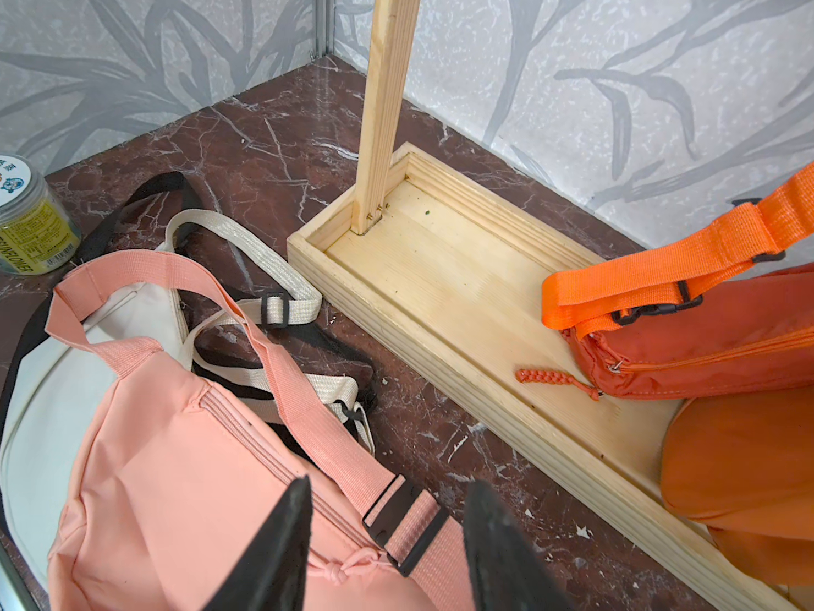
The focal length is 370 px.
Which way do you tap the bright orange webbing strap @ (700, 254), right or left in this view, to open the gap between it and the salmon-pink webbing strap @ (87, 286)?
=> right
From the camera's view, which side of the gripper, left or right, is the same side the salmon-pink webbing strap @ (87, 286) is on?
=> left
